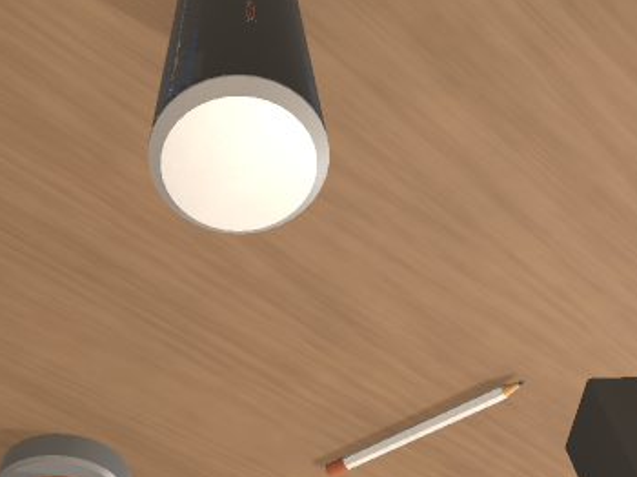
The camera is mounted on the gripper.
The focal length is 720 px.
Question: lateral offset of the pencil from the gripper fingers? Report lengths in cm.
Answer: right 10.9 centimeters

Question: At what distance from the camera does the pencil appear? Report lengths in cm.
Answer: approximately 47.3 centimeters

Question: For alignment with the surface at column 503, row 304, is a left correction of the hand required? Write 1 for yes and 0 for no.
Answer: 0

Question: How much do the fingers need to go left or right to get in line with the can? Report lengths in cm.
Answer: left 0.6 centimeters

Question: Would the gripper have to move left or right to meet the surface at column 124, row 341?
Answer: left

